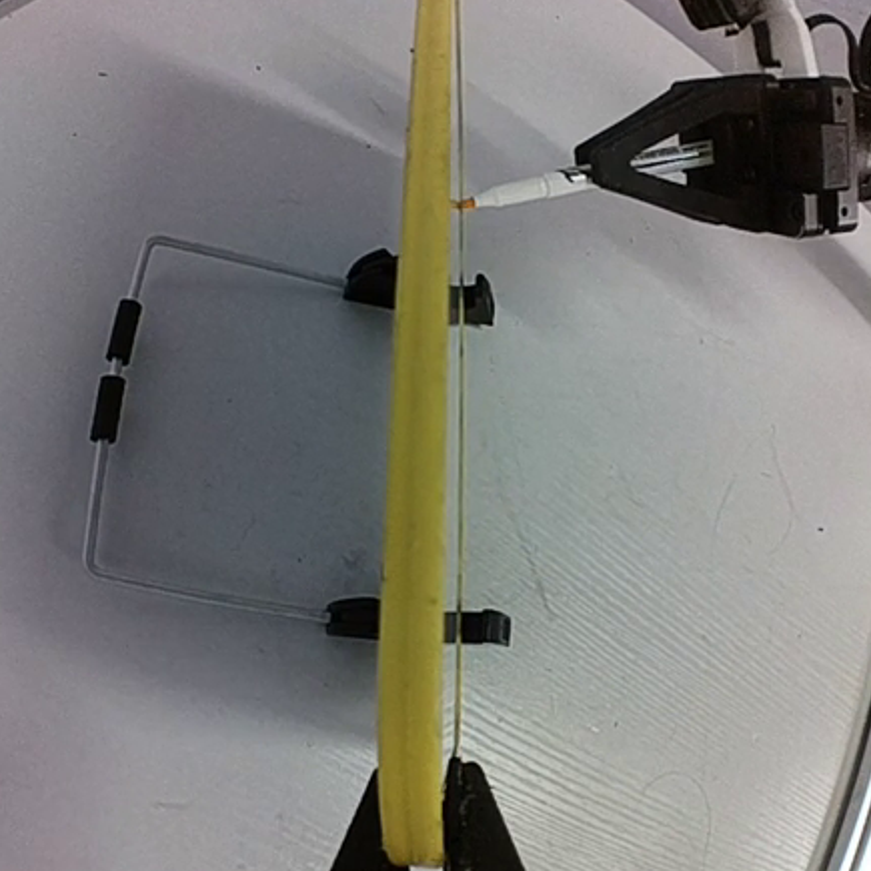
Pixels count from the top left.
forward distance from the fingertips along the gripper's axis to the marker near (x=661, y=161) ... 8.4 in.
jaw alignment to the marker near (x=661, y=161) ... 3.6 in to the right and 3.2 in up.
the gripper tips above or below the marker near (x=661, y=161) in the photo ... Below.
